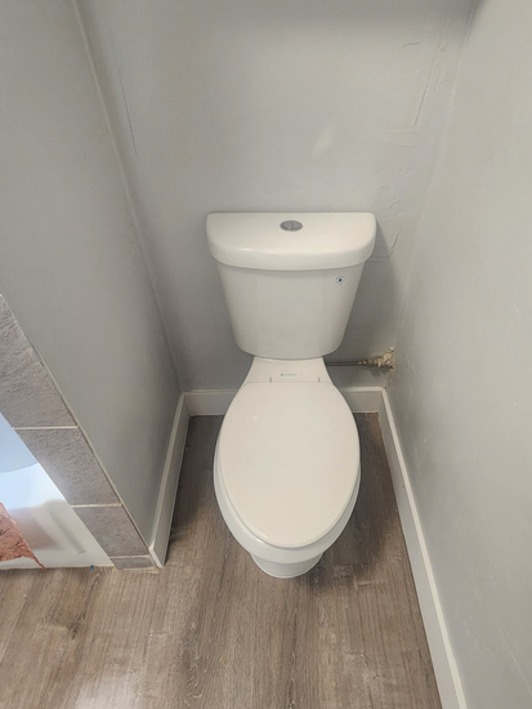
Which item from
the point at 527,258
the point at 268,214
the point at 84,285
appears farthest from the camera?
the point at 268,214

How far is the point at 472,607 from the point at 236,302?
80 centimetres

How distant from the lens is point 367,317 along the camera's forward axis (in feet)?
4.24

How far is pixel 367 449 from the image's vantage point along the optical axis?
57.3 inches

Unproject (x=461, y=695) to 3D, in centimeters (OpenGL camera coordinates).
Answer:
(40, -69, -90)

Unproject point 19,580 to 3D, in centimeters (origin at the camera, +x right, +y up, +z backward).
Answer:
(-64, -59, -121)

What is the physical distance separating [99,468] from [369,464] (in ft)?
2.81

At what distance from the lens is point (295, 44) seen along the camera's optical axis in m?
0.81

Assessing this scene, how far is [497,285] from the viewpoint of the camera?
0.71m

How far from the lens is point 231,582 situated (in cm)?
118

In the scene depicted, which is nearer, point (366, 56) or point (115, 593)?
point (366, 56)

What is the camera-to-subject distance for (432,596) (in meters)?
1.03

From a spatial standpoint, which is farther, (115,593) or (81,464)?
(115,593)

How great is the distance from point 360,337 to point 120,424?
74cm

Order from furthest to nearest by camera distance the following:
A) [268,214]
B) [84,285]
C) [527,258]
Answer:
[268,214], [84,285], [527,258]

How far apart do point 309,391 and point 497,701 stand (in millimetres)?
679

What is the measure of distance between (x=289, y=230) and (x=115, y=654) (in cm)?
107

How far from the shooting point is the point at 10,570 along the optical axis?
4.02ft

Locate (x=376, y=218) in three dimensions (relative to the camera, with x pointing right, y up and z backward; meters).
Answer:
(0.27, 0.33, -1.06)

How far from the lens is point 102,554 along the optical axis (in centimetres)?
117

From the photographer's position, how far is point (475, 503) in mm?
807

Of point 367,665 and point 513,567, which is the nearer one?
point 513,567

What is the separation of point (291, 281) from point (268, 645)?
2.83 feet
